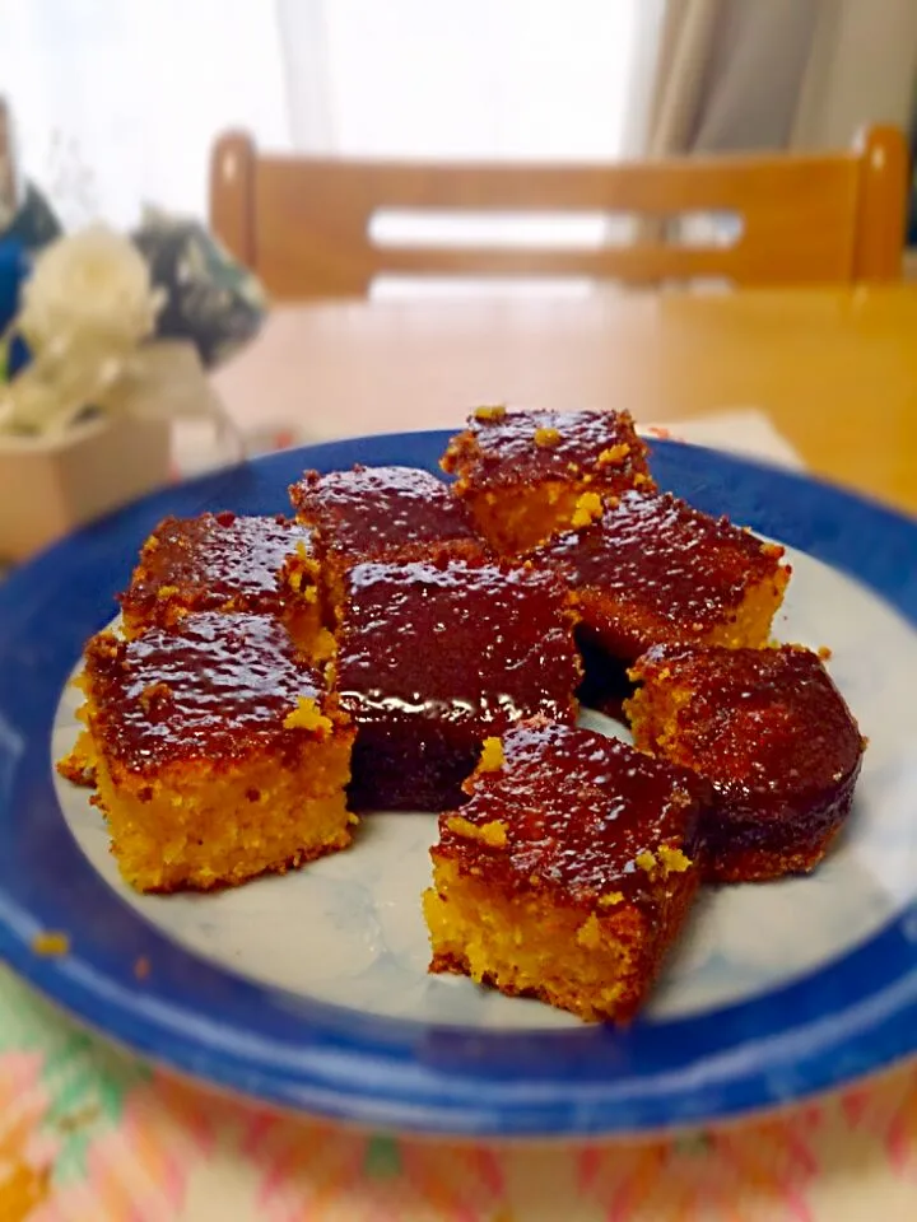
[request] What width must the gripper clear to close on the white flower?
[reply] 5.0 centimetres
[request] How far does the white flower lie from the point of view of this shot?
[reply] 69.4 centimetres
